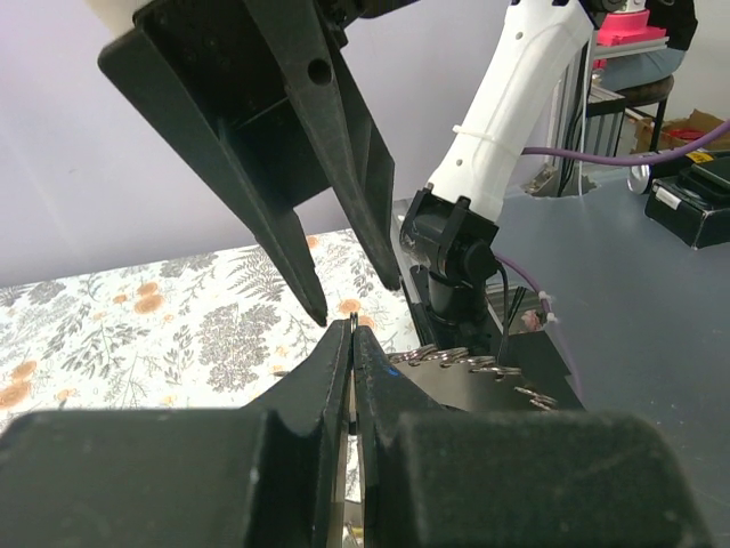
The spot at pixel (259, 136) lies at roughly 18 centimeters from the camera.
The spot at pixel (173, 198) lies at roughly 69 centimeters from the camera.
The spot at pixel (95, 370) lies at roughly 52 centimeters from the camera.
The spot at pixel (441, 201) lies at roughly 43 centimeters from the camera.
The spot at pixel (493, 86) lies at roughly 40 centimeters from the camera.
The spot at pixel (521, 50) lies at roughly 38 centimeters from the camera.
